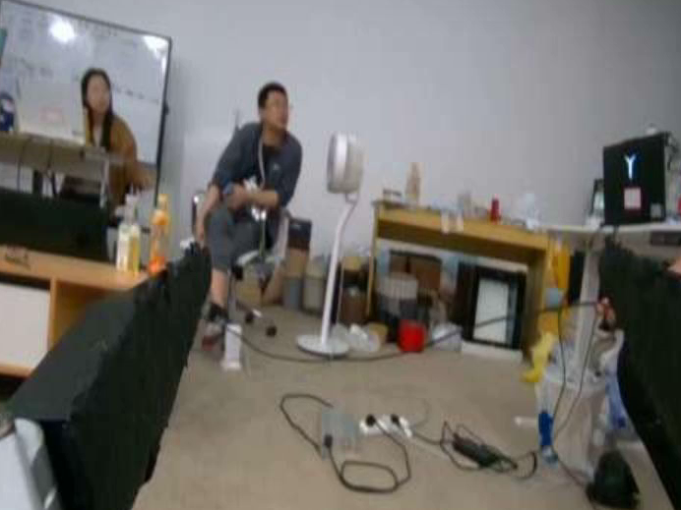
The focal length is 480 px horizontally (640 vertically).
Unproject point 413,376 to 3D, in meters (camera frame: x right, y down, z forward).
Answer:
(0.417, 0.509, 2.642)

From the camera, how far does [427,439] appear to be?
6.102 feet

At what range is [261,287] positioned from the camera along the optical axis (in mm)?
3827

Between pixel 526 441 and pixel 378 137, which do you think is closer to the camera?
pixel 526 441

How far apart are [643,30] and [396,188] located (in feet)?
8.733

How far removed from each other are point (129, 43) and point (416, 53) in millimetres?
2559

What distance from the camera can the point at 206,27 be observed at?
443.0 centimetres

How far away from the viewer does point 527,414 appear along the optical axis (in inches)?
91.08

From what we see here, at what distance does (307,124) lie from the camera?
4451mm

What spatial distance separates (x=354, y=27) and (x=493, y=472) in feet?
11.579

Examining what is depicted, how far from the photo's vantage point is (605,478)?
155.0 centimetres

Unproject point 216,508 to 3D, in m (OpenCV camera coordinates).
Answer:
(-0.319, 0.495, 1.258)

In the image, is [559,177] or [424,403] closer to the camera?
[424,403]

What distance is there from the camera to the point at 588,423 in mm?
1727

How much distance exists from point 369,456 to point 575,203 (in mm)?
3684

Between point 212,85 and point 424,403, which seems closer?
point 424,403

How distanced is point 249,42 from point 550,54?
2818 millimetres

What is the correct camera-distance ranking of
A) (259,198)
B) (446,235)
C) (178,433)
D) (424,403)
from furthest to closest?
(446,235) > (259,198) > (424,403) > (178,433)

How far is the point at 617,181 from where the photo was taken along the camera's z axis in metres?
1.787

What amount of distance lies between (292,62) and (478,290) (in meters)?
2.302

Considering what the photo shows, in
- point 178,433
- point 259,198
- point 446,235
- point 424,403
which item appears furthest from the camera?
point 446,235

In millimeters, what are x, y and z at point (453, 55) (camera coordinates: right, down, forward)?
(1066, -1404, 4429)

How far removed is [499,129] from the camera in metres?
4.450
